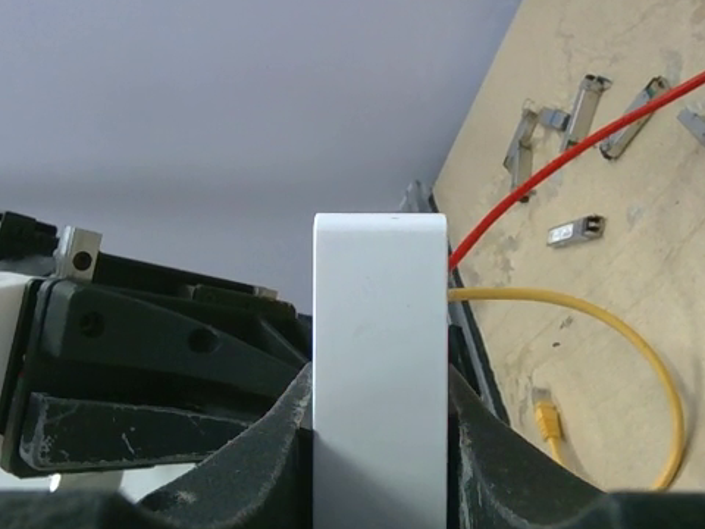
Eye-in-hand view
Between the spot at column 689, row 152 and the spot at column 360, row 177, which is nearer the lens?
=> The spot at column 689, row 152
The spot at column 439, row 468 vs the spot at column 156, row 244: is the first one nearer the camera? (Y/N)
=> Y
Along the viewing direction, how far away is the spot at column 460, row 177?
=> Approx. 69.3 cm
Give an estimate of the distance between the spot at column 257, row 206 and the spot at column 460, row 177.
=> Approx. 26.7 cm
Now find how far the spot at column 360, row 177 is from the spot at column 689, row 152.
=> Approx. 47.5 cm
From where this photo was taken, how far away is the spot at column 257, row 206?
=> Approx. 81.7 cm
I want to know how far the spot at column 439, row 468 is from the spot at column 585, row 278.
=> Approx. 36.1 cm
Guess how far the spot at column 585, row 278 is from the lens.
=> Approx. 42.9 cm
